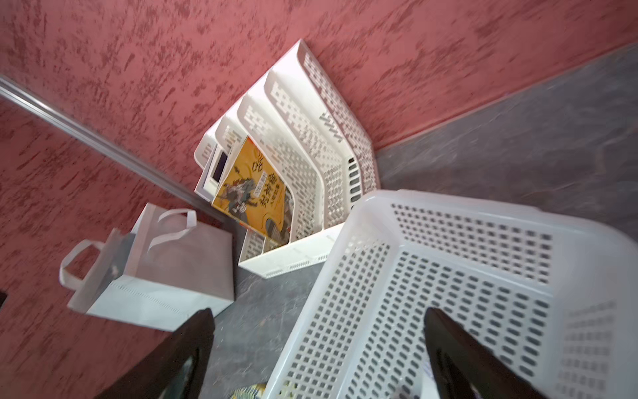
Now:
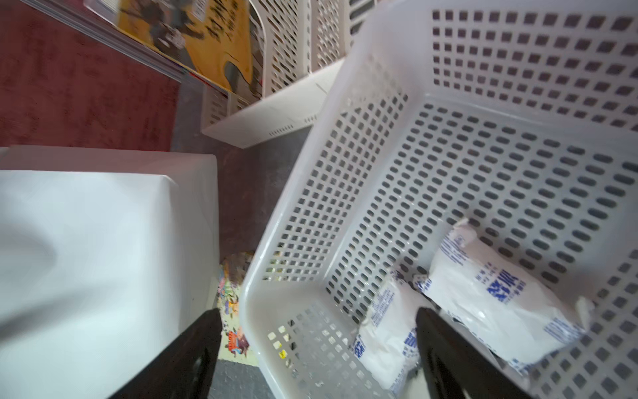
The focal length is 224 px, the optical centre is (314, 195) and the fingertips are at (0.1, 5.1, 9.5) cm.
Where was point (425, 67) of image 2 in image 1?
[397, 230]
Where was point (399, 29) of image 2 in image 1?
[376, 210]
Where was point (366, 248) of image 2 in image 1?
[369, 377]
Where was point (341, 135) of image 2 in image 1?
[343, 272]
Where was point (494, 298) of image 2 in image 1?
out of view
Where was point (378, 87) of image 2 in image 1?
[367, 241]
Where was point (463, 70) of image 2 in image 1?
[420, 234]
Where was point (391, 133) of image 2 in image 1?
[381, 271]
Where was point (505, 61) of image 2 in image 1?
[446, 233]
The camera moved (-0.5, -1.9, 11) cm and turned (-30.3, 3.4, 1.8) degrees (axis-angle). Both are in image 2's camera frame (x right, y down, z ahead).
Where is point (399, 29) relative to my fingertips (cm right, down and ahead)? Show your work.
Same point in image 1: (376, 210)
Lens distortion: small, but non-square pixels can throw off triangulation
Depth ≈ 19.4 cm
Right of the camera ≈ 7.4 cm
Down from the camera ≈ -13.5 cm
From the fingertips = (right, down, depth) - fingertips = (7.4, -13.5, 19.4) - (0.1, 5.1, 9.5) = (7.3, -18.6, 9.9) cm
Between the fingers? no
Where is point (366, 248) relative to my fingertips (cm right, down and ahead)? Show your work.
Same point in image 1: (369, 377)
Lens distortion: small, but non-square pixels can throw off triangulation
Depth ≈ 28.9 cm
Right of the camera ≈ 6.6 cm
Down from the camera ≈ 6.3 cm
From the fingertips = (right, down, depth) - fingertips = (6.6, 6.3, 28.9) - (0.1, 5.1, 9.5) = (6.5, 1.2, 19.4) cm
Between the fingers? no
